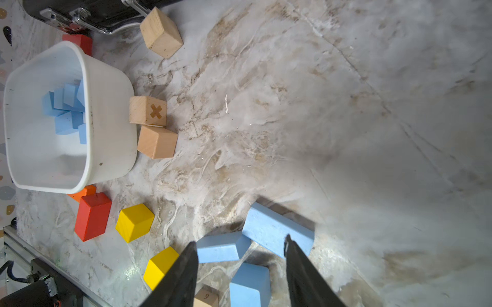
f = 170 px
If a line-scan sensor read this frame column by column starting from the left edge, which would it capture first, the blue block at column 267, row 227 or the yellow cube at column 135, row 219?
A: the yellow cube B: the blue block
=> A
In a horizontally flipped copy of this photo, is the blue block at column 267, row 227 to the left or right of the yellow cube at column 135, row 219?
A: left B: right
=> A
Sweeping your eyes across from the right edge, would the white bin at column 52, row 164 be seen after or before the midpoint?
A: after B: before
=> A
